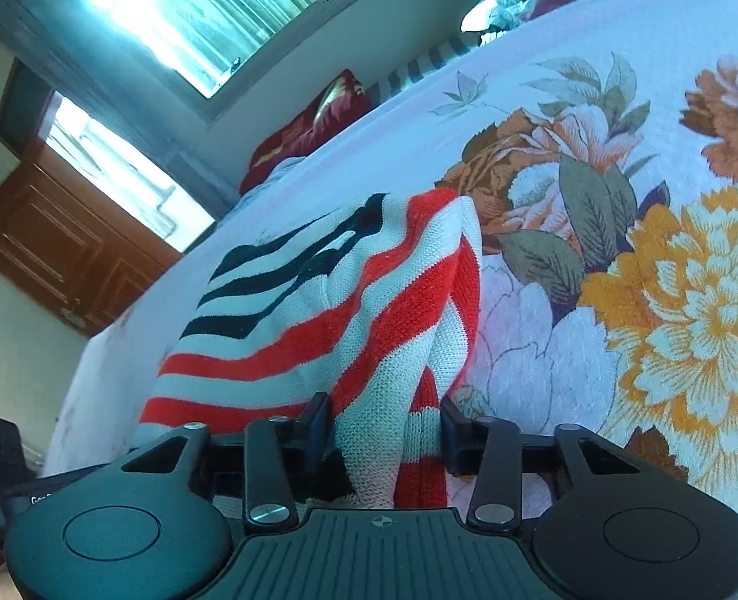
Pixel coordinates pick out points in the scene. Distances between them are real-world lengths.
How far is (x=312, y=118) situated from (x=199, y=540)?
160.8cm

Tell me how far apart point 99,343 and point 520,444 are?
101.2 centimetres

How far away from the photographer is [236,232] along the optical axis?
1.579 feet

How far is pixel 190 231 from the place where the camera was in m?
3.650

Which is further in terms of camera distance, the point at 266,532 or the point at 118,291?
the point at 118,291

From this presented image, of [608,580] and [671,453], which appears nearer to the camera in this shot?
[608,580]

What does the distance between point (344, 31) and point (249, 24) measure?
0.557 m

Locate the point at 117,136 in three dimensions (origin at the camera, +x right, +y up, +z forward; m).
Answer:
(-1.322, 0.863, 1.543)

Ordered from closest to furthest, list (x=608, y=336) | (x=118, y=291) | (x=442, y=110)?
(x=608, y=336), (x=442, y=110), (x=118, y=291)

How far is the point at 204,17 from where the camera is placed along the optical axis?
1441mm

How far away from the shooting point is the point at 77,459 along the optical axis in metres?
0.511

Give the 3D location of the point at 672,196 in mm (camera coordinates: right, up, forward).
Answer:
(133, 47, 124)

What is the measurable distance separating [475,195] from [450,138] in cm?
8.0

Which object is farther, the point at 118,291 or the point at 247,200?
the point at 118,291

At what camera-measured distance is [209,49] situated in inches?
62.17

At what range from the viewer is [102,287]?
81.79 inches

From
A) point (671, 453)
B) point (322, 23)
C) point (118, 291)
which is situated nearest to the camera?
point (671, 453)

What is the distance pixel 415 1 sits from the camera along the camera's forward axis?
4.108ft

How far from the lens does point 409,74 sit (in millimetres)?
1311

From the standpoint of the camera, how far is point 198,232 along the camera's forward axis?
3579 millimetres

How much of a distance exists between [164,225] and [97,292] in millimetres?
1956

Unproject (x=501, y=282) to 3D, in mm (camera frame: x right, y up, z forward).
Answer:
(62, 8, 171)

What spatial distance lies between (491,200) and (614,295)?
97mm
